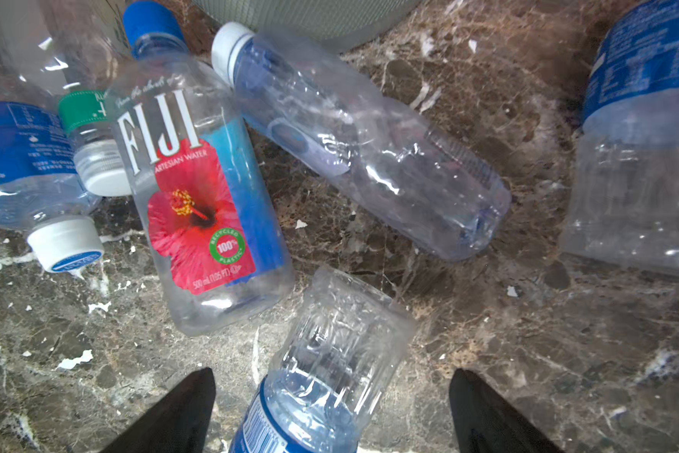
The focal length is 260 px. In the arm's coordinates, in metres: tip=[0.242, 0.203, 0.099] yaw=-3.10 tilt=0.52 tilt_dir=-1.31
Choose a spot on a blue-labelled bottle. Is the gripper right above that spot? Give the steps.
Blue-labelled bottle: at (334, 364)
Where the gripper would land: (335, 352)
Error right in the image: about 0.000 m
Error up in the image: about -0.005 m
Image right, in the arm's axes = (cos(yaw), sin(yaw)) = (cos(-3.10), sin(-3.10)) = (-0.999, -0.042)
Image up, in the arm's axes = (-sin(yaw), cos(yaw)) = (0.042, -0.999)
Move = error right * image right + error up * image up = 0.000 * (-0.999, -0.042) + (-0.005) * (0.042, -0.999) = (0.000, 0.005) m
New position = tip + move = (0.242, 0.203) + (0.000, 0.005) = (0.242, 0.208) m
Distance to move = sqrt(0.000^2 + 0.005^2) = 0.005 m
Lined up (within 0.02 m)? 0.005 < 0.02, so yes
